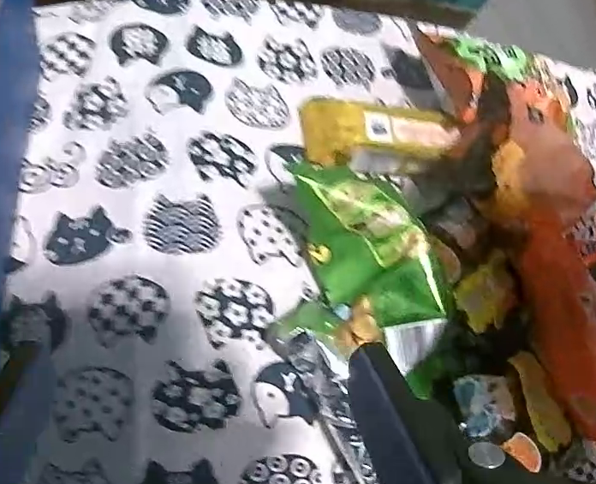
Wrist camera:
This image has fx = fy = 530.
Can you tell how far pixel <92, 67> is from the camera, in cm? Approx. 30 cm.
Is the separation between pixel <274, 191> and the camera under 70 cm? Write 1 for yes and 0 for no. 1
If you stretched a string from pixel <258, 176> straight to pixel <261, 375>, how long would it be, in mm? Approx. 115 mm.
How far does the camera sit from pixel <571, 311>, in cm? Approx. 26 cm.
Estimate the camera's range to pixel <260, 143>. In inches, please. Approx. 12 in.
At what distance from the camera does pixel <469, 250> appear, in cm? Approx. 30 cm.
